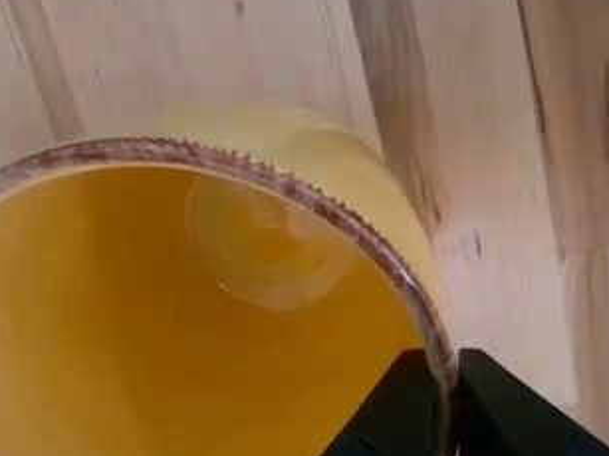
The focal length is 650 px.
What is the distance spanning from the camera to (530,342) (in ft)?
0.619

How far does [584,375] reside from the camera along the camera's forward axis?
18.8 centimetres

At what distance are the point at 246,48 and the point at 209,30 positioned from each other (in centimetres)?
1.2

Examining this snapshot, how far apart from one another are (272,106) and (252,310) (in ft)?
0.195

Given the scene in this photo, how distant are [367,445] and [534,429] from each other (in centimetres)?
2.0

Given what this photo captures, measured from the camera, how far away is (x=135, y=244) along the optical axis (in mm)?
142

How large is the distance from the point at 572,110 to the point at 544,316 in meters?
0.061

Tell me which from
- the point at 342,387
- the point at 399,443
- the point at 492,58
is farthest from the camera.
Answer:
the point at 492,58

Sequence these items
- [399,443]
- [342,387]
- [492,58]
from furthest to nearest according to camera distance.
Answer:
[492,58], [342,387], [399,443]

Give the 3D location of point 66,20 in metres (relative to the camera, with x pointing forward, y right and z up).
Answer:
(0.197, -0.067, 0.059)

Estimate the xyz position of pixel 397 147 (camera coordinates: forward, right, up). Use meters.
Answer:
(0.183, 0.027, 0.023)

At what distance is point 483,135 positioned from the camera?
0.177 meters

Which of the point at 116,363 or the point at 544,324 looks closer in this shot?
the point at 116,363

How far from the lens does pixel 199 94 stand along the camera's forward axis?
0.634 feet

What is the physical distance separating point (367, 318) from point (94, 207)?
5.9 cm

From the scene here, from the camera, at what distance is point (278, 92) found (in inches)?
7.39

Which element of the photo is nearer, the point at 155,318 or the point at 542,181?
the point at 155,318

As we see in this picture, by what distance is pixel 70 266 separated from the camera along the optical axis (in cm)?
12.8

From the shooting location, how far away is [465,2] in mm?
169

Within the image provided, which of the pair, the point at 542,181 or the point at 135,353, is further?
the point at 542,181

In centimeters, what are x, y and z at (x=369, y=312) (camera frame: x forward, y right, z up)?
(13.6, 1.4, -1.8)

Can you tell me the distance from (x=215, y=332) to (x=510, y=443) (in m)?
0.093

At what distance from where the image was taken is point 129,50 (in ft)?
0.640
